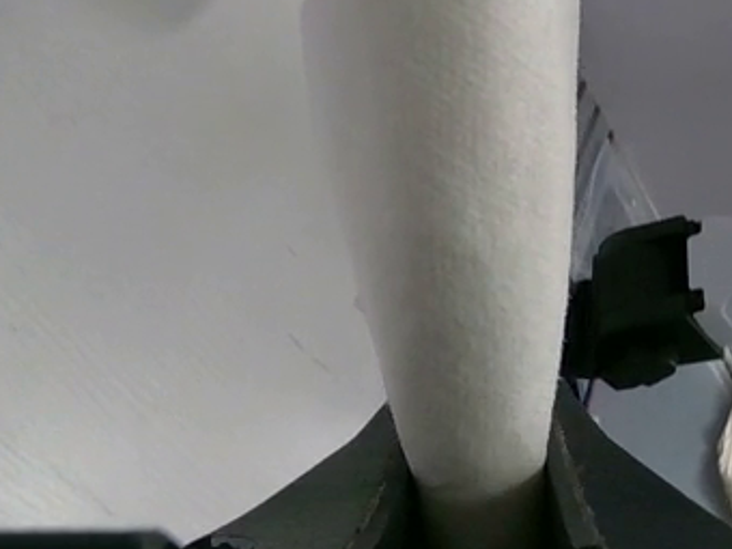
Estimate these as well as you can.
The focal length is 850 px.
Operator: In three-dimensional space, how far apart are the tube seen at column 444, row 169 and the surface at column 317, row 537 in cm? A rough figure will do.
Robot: Roughly 4 cm
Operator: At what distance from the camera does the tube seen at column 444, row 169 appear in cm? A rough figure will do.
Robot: Roughly 8 cm
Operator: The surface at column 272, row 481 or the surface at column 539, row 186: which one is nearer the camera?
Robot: The surface at column 539, row 186
